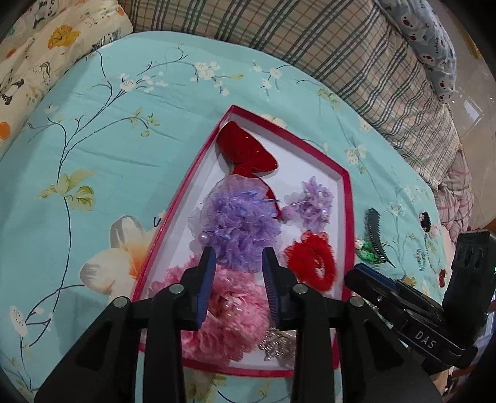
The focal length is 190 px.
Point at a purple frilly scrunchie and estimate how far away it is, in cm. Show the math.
Position in the image: (238, 224)
Endpoints: (231, 268), (249, 178)
Apparent span = sqrt((249 - 231)**2 + (268 - 178)**2) = 92 px
Physical span ~ 7.6 cm
Depth = focal length * physical span / apparent span = 190 * 7.6 / 92 = 15.7 cm
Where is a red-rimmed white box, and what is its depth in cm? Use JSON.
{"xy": [300, 161], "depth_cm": 27.2}
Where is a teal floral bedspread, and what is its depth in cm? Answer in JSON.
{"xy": [95, 167], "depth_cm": 15.6}
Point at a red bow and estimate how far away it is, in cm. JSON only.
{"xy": [248, 156], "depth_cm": 21.7}
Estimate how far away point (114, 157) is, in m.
0.170
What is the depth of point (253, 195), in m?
0.159
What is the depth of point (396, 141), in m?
0.448
